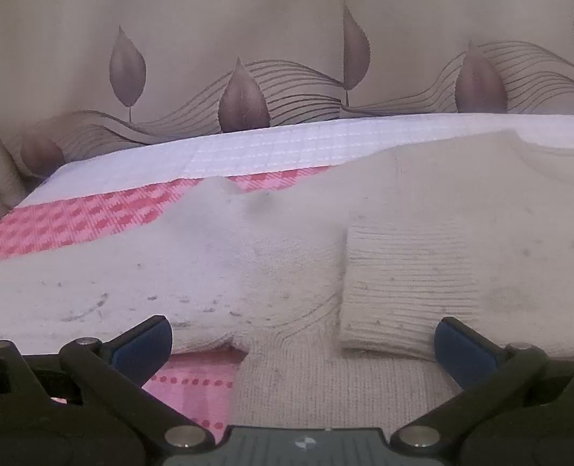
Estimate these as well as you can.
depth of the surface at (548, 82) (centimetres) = 32.3
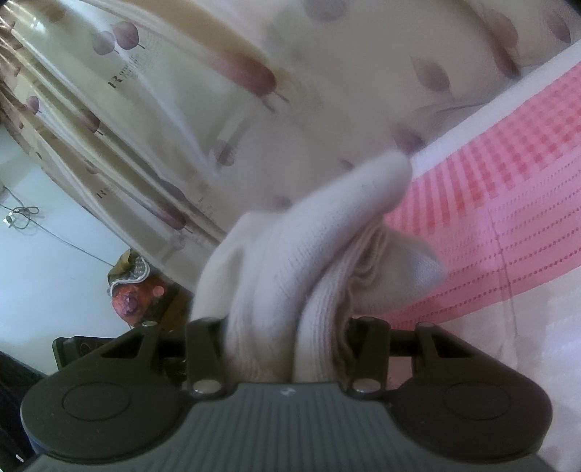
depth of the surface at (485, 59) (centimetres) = 30.1
